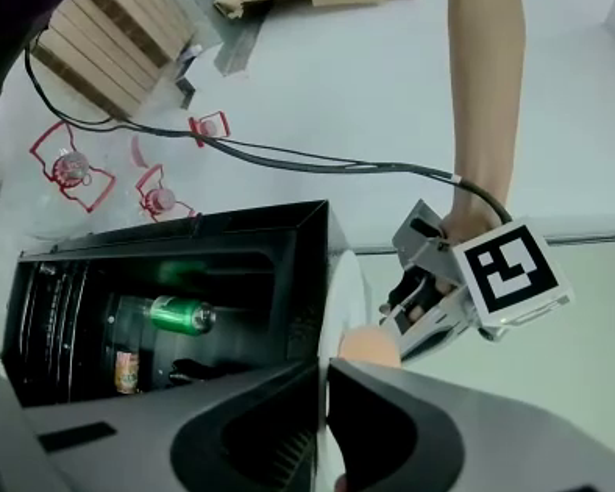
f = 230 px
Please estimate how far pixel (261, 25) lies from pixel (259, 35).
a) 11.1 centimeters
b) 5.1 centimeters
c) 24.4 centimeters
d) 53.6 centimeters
a)
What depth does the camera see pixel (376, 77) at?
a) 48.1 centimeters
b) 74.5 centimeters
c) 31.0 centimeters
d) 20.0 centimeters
b)
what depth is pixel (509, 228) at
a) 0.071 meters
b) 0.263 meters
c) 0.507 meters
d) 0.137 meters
d)
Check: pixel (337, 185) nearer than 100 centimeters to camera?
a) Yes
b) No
a)
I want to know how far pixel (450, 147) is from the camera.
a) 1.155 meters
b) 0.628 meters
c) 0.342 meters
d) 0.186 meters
b)
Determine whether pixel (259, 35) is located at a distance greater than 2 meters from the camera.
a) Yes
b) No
b)
